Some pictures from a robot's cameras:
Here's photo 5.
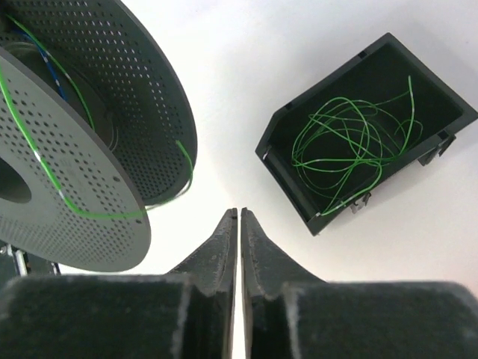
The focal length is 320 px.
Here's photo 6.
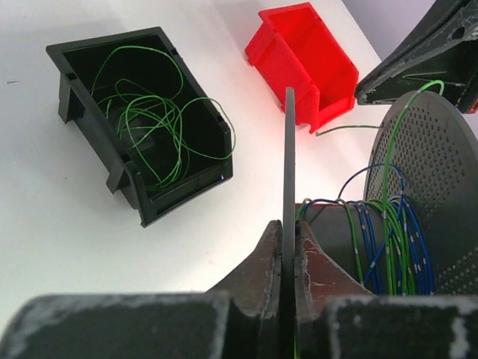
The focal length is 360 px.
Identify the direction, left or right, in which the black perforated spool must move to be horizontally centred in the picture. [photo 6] left
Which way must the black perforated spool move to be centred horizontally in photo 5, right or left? right
